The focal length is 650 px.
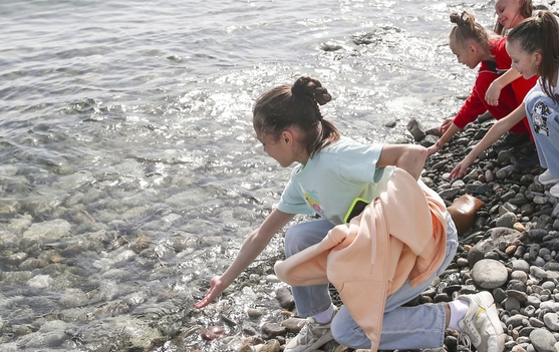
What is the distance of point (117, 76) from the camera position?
30.1 feet

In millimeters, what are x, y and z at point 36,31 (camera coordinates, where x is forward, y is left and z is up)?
(11237, 4178, 2485)

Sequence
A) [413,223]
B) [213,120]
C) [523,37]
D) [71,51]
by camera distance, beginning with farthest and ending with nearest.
[71,51] > [213,120] > [523,37] > [413,223]

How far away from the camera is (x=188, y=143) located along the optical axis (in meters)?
7.18

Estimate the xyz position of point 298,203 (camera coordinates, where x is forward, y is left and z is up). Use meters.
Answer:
(3.75, -0.11, -0.16)

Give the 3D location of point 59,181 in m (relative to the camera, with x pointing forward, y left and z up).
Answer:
(6.44, 2.18, -0.05)

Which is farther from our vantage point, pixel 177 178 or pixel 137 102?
pixel 137 102

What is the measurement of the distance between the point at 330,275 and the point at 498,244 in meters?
1.73

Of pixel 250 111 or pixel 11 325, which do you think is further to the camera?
pixel 250 111

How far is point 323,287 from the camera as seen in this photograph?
3.83 m

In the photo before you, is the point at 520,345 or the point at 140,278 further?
the point at 140,278

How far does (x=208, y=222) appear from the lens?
5681mm

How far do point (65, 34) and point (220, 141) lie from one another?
5.26 meters

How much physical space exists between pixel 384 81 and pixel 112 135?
369cm

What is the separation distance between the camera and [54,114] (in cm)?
797

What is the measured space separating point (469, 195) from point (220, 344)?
2237mm

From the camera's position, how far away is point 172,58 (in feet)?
32.2

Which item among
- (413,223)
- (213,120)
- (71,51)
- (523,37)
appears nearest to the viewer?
(413,223)

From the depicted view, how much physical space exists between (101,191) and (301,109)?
11.0 feet

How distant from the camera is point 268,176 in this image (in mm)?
6459

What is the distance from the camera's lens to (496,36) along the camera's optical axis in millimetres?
5797

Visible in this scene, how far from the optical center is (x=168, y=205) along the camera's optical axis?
5.94m

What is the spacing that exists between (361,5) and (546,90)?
27.6 ft
